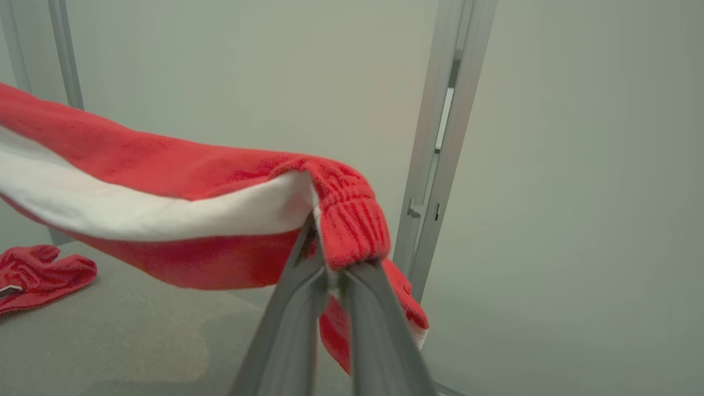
Prompt: Quick one: depth of the point at (x=273, y=47)?
Response: 53.8 cm

Prompt: Let me know the depth of the red shorts seen at (x=160, y=170).
Response: 14.1 cm

Prompt: So how far away from us is the point at (x=683, y=21) in this picture?
Response: 35.5 cm

Prompt: 90 cm: is the point at (x=623, y=44) farther than that from the camera? Yes or no?
Response: no

Prompt: Can you tell how far the point at (x=453, y=90) is from the camera?
Response: 47.8 cm

Prompt: In this picture, how far from the camera is the point at (x=413, y=90)?
Response: 49.4 cm

